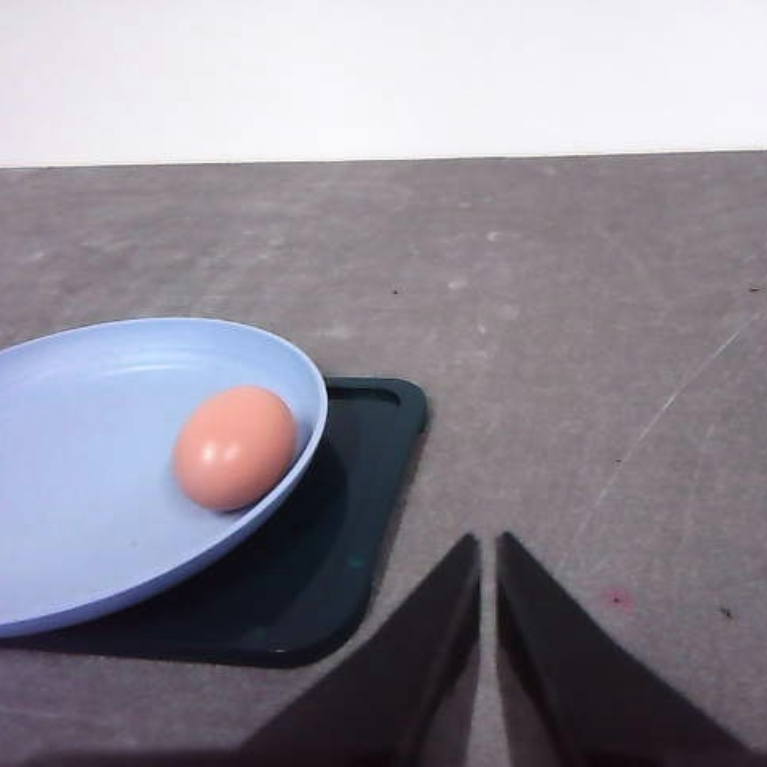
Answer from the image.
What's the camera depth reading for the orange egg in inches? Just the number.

11.0

